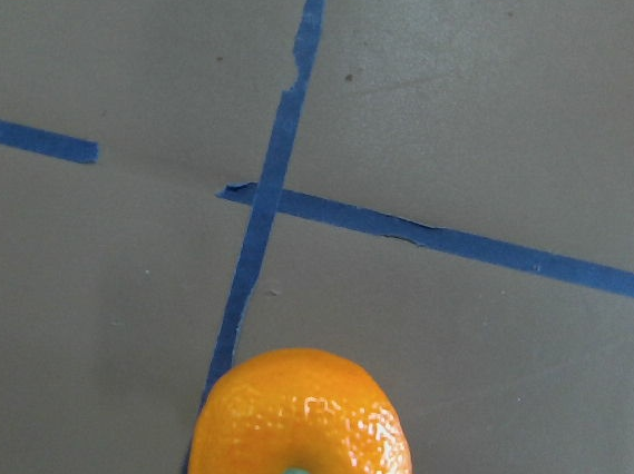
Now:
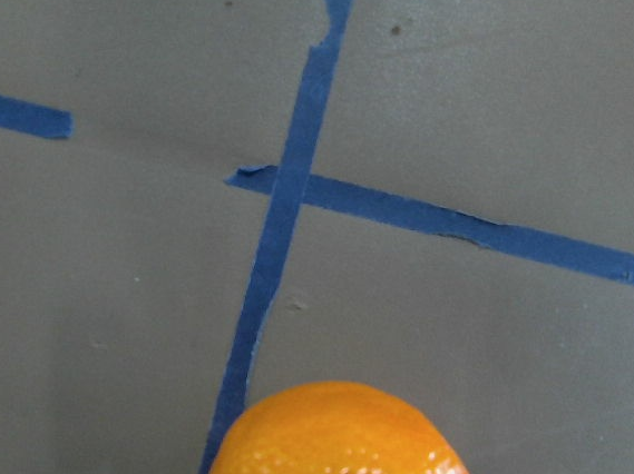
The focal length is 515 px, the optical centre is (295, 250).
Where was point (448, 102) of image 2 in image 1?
[391, 133]
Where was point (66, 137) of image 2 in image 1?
[94, 162]
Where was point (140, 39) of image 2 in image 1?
[152, 86]
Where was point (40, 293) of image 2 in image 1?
[72, 283]
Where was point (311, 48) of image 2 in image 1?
[283, 92]
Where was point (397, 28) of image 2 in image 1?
[350, 76]
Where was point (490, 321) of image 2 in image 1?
[426, 304]
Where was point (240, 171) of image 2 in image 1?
[228, 187]
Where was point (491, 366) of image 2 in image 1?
[428, 340]
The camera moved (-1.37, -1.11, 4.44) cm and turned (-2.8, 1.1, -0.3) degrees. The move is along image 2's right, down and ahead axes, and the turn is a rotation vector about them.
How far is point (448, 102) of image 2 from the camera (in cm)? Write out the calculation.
In image 1: (391, 133)
Lens distortion: small
Corrected for the turn = (391, 133) rotated by (2.8, -1.1, 0.3) degrees = (383, 107)
Disparity in x = 383 - 448 = -65 px
Pixels from centre = 383 - 295 = 88 px
Depth = (focal length * move right - pixels from centre * move ahead) / disparity = (515 * (-1.37) - 88 * 4.44) / (-65) = (-705.55 - 390.72) / (-65) = -1096.27 / (-65) = 16.9 cm
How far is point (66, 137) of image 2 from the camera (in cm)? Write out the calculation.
In image 1: (94, 162)
Lens distortion: small
Corrected for the turn = (94, 162) rotated by (2.8, -1.1, 0.3) degrees = (81, 134)
Disparity in x = 81 - 66 = 15 px
Pixels from centre = 81 - 295 = -214 px
Depth = (focal length * move right - pixels from centre * move ahead) / disparity = (515 * (-1.37) - (-214) * 4.44) / 15 = (-705.55 - (-950.16)) / 15 = 244.61 / 15 = 16.3 cm
